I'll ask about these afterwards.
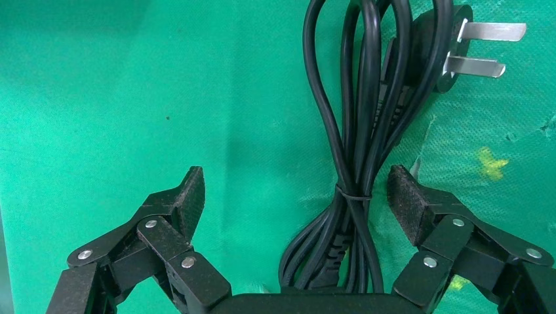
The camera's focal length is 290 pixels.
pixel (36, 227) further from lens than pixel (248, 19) Yep.
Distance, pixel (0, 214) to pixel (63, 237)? I'd say 8.5 centimetres.
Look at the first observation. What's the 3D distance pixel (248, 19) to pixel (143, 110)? Roughly 10.2 centimetres.
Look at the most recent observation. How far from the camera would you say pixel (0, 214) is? The camera is 30.3 centimetres from pixel (0, 214).
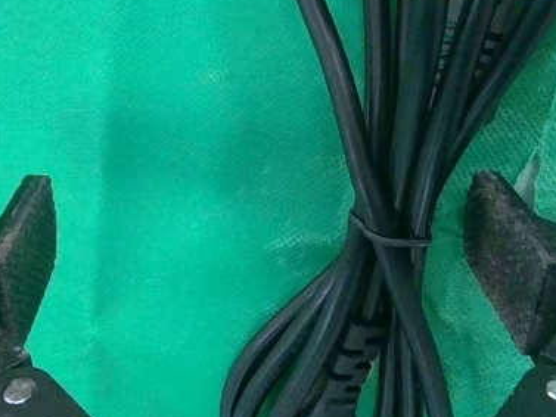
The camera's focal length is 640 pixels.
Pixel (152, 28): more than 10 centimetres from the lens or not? Yep.
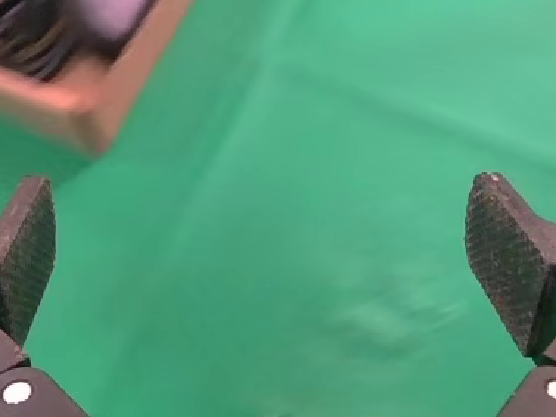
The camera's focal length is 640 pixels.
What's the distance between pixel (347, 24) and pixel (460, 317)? Straight line: 17.2 centimetres.
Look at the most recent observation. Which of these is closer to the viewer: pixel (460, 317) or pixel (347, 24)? Closer: pixel (460, 317)
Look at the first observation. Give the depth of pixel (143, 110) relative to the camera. The depth is 21.2 centimetres.
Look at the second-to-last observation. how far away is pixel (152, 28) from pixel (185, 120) About 2.9 centimetres apart.
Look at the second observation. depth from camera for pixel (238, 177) Pixel (238, 177) sits about 20.3 centimetres away.
